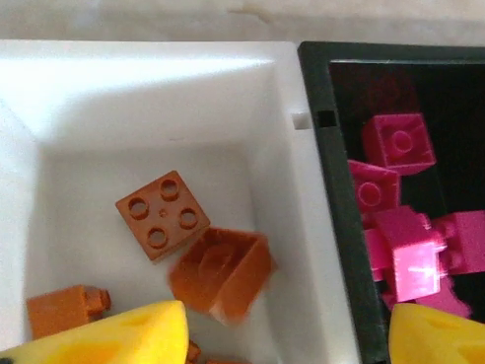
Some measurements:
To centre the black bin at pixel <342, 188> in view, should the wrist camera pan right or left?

Right

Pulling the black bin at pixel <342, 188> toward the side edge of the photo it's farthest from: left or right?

Left

